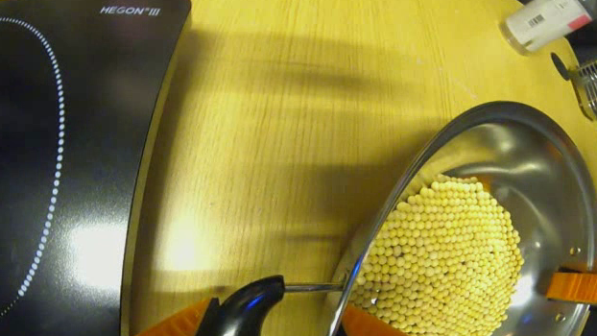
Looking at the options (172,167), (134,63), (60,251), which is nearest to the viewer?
(60,251)

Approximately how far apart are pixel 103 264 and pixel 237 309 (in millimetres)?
58

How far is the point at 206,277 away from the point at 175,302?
2.4cm

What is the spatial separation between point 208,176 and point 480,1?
39.9cm

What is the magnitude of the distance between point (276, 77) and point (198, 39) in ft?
0.20

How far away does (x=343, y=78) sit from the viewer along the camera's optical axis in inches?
7.65

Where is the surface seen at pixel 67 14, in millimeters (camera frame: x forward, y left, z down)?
(108, 119, -95)

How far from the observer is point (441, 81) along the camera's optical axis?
221mm

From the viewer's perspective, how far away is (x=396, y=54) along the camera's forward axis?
0.21m

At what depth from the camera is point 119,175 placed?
0.342 feet

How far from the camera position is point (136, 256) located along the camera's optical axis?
137mm

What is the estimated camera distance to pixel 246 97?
0.17 m

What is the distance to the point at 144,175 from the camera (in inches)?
4.51

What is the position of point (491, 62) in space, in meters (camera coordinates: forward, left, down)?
(0.252, -0.200, -0.122)

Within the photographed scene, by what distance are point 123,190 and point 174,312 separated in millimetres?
84

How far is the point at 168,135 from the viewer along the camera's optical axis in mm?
156

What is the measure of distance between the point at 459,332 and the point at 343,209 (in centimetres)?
14.0

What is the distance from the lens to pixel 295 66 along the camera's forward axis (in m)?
0.19

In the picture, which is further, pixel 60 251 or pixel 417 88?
pixel 417 88

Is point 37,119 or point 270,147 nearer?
point 37,119

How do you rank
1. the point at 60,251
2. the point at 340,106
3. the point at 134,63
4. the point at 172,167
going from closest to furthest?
the point at 60,251
the point at 134,63
the point at 172,167
the point at 340,106

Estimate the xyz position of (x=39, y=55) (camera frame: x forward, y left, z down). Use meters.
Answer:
(0.101, 0.125, -0.065)
